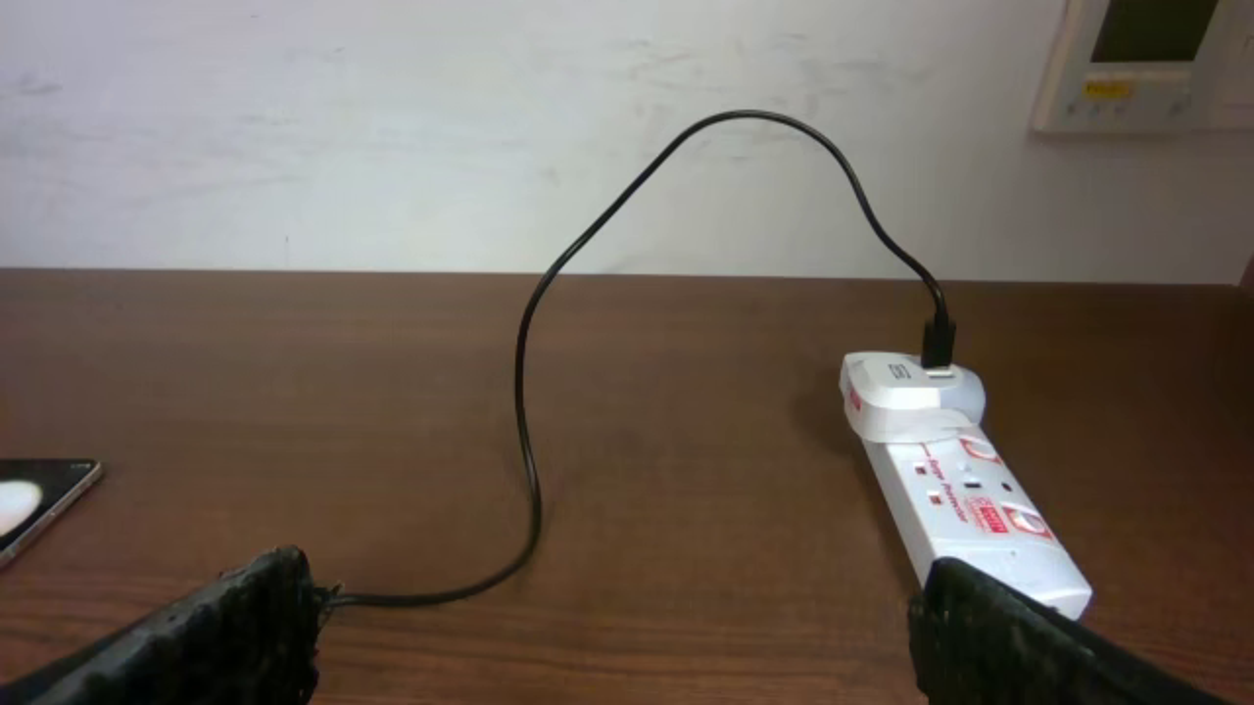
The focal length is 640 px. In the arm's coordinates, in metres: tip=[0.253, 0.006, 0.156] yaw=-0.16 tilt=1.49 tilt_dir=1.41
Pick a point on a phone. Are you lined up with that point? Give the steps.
Phone: pixel (42, 482)
Going straight down, the gripper lands: below the picture
Gap right in the picture ≈ -0.329 m
Gap up in the picture ≈ 0.207 m
Picture right, in the arm's axes = (cos(yaw), sin(yaw)) = (cos(-0.16), sin(-0.16)) = (0.987, -0.159)
Picture up, in the arm's axes = (-sin(yaw), cos(yaw)) = (0.159, 0.987)
Move = gap right · picture right + gap up · picture up = -0.329 · (0.987, -0.159) + 0.207 · (0.159, 0.987) = (-0.292, 0.257) m
Goal = tip + move = (0.253, 0.006) + (-0.292, 0.257) = (-0.039, 0.263) m
Length of the move = √((-0.292)² + 0.257²) = 0.389 m
Lined up (within 0.02 m)? 0.389 ≥ 0.02, so no
